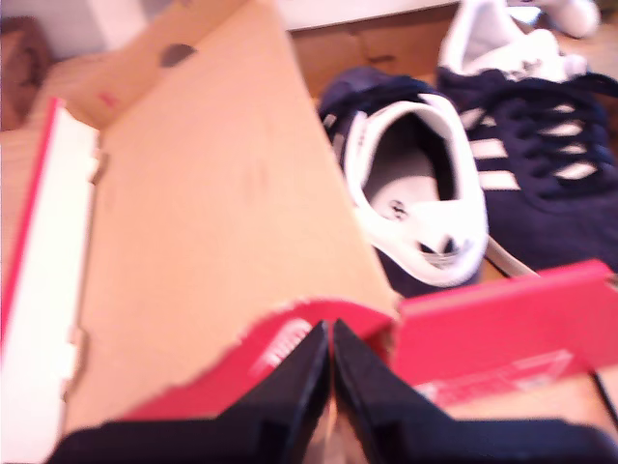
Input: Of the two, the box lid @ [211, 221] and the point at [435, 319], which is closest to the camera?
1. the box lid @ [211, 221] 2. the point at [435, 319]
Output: 2
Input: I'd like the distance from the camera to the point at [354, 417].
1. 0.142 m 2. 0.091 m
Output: 2
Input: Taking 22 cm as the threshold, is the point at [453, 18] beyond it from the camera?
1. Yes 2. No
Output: 1
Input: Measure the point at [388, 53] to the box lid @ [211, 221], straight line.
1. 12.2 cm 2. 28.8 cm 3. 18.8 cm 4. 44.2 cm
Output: 2
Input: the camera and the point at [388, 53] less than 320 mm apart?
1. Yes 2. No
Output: 2
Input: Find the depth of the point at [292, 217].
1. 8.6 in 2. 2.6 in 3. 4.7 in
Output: 1
